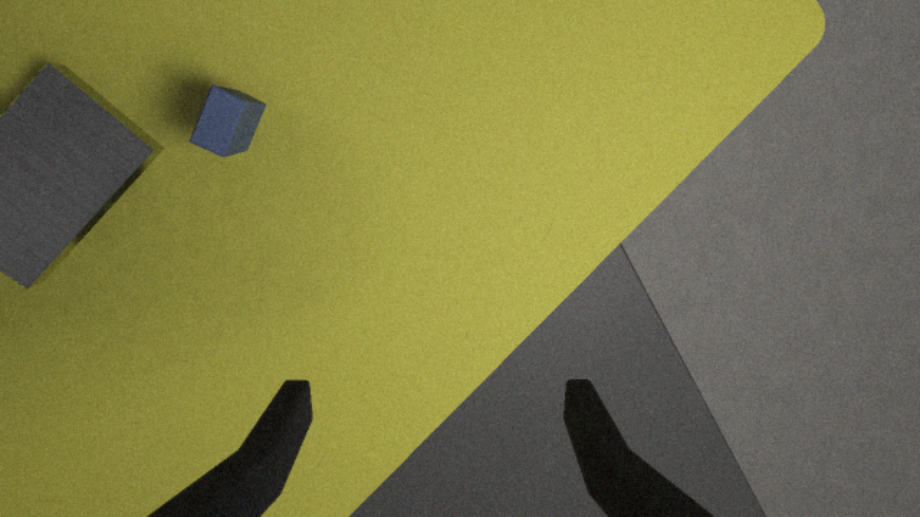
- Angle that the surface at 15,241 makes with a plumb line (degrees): 90°
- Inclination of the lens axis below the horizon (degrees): 72°
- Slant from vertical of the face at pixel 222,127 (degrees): 90°
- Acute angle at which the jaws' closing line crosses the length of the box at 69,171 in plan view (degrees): 45°
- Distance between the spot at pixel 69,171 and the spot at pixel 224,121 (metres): 0.095 meters
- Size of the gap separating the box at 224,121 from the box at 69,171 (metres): 0.028 meters
